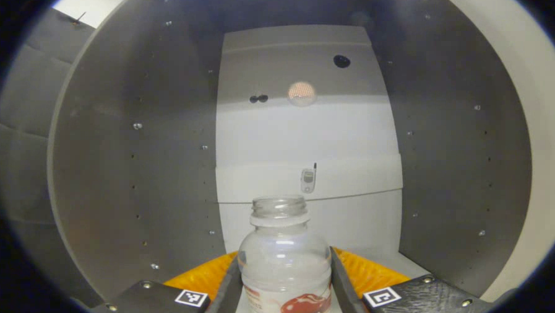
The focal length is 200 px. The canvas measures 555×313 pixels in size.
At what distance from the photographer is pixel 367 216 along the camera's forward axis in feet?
0.95

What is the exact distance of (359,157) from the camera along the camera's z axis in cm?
30.4

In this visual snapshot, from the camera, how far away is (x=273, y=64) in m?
0.33

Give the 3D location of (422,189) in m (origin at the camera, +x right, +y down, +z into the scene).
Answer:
(0.208, 0.057, 0.226)

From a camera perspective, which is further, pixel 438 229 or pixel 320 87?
pixel 320 87

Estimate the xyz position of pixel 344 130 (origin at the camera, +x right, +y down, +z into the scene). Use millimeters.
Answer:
(111, -48, 310)

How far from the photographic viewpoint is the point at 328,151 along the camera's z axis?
12.15 inches

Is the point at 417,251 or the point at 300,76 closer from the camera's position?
the point at 417,251

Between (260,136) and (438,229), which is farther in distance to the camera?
(260,136)

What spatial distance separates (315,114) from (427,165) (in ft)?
0.65

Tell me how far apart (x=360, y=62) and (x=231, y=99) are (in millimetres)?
259

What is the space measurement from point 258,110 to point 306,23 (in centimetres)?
25.2

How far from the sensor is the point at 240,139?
1.048 ft

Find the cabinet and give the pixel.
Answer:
(139, 126)

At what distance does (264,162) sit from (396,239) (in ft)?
0.93

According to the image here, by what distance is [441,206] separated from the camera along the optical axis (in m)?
0.18

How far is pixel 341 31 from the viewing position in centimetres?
32.8

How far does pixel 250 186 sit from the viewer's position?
0.31 metres
